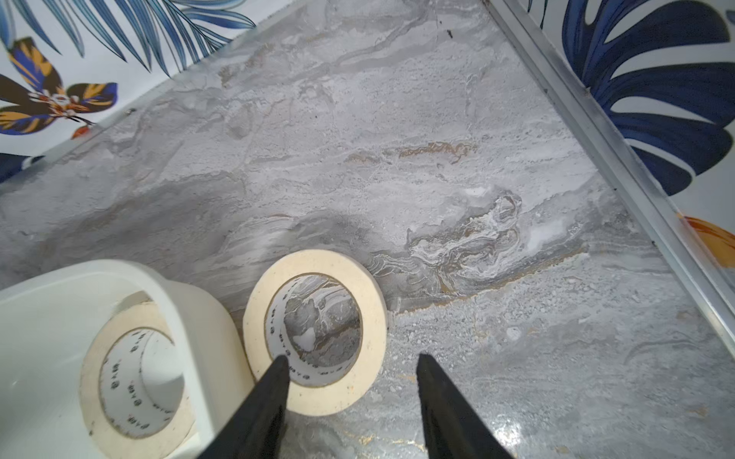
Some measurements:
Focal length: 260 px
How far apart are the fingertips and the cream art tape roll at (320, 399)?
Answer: 123 millimeters.
